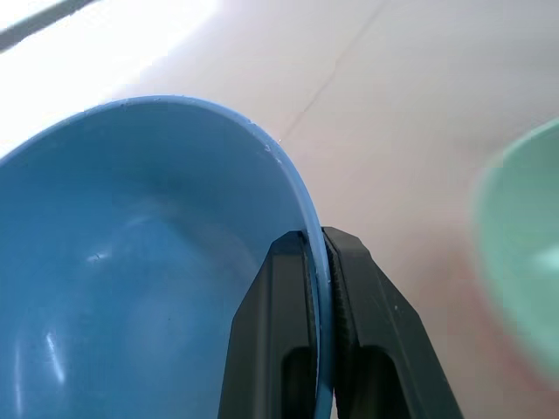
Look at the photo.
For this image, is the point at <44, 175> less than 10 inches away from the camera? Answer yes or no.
yes
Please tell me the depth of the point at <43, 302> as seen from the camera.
5.6 inches
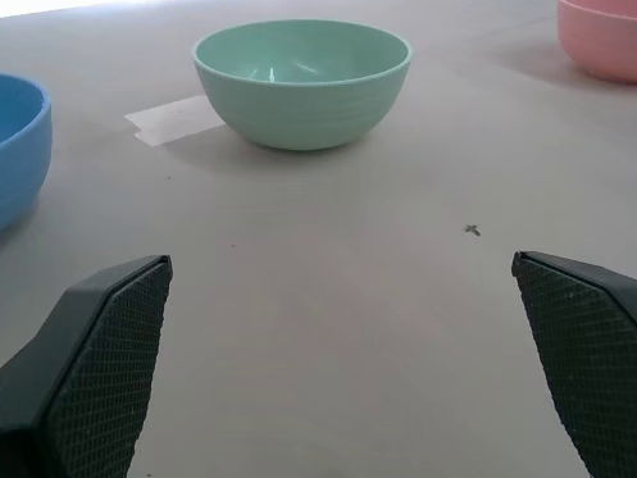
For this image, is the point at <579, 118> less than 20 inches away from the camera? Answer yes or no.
yes
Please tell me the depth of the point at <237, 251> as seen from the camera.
9.1 inches
